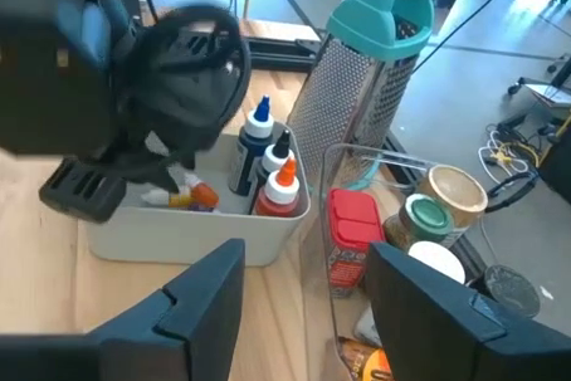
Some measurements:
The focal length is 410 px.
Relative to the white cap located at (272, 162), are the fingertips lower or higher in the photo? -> Lower.
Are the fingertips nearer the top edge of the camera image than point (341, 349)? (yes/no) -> Yes.
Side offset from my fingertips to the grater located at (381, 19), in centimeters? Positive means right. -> +8.3
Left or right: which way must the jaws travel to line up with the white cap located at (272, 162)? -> left
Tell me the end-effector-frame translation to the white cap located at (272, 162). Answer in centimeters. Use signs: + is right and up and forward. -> (-1.5, -5.4, +25.2)
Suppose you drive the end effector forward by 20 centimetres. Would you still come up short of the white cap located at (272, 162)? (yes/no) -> Yes.
